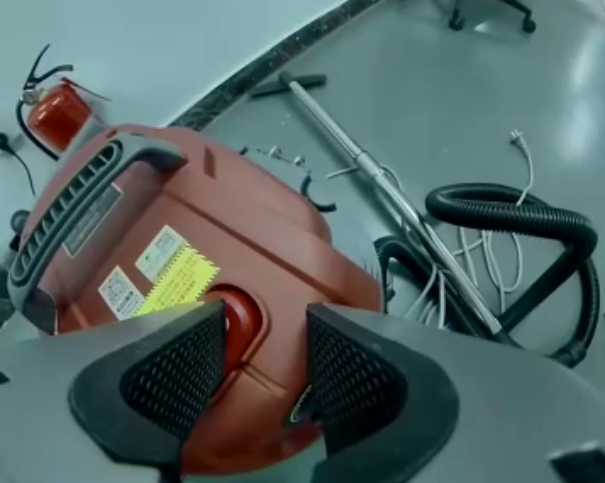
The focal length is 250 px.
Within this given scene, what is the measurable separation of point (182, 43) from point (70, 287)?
2.264 ft

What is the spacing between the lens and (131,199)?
0.476 feet

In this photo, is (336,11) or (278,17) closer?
(278,17)

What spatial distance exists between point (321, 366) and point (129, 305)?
0.346 ft

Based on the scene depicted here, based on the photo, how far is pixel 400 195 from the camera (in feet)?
1.675

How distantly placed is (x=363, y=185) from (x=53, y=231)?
598mm

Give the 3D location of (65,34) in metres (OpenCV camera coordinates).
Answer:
(-0.505, -0.416, 0.285)

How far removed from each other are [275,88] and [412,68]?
477 mm

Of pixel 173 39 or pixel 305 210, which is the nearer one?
pixel 305 210

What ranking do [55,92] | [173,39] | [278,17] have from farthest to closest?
[278,17] > [173,39] > [55,92]

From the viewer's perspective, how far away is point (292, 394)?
0.120 meters

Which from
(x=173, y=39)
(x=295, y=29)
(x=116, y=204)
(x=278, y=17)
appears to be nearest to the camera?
(x=116, y=204)

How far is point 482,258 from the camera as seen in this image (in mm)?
510

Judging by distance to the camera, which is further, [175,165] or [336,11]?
[336,11]

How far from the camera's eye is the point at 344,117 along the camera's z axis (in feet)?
2.242

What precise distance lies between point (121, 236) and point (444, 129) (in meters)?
0.759

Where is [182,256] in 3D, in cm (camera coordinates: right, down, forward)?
(-6.6, 1.1, 13.5)

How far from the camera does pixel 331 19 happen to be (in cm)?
78.9

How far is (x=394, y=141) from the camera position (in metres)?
0.634

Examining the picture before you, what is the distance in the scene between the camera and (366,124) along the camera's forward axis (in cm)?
66.4

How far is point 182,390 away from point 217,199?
0.101 metres

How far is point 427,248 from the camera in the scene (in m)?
0.492

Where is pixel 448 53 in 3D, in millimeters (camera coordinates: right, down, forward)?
(558, -633, 717)
